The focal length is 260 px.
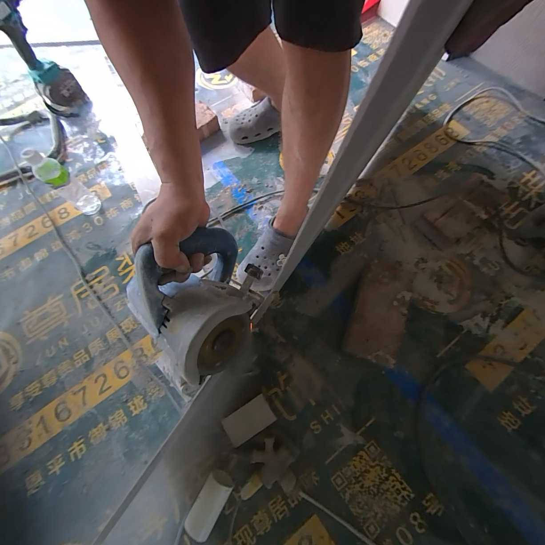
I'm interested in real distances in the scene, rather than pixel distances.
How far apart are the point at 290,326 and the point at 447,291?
0.39 meters

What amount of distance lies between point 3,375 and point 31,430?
0.15m

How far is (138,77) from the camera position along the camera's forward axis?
27.4cm

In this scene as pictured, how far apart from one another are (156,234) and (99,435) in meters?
0.53

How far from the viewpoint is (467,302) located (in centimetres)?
61.3

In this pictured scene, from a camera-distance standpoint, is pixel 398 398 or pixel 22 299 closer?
pixel 398 398

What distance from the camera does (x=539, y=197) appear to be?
2.252 feet

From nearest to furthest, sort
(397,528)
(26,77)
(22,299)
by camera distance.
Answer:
1. (397,528)
2. (22,299)
3. (26,77)

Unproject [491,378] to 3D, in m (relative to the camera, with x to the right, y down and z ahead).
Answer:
(0.469, 0.228, 0.547)

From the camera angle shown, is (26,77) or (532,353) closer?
(532,353)

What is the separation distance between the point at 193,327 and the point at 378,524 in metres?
0.53

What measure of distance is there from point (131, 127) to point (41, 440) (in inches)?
46.11

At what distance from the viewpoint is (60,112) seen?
880 mm

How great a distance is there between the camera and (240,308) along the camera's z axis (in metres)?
0.33

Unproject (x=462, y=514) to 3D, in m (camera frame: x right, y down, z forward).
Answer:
(0.355, 0.453, 0.478)

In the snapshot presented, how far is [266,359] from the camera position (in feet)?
1.91

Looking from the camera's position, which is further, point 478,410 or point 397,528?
point 478,410

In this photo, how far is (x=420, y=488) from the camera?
491mm

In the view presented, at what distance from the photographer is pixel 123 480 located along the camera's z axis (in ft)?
1.67

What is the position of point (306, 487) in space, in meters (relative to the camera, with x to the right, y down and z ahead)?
(0.067, 0.416, 0.495)

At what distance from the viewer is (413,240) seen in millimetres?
663

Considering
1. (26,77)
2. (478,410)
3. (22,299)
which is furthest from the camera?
(26,77)

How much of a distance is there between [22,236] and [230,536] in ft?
2.93
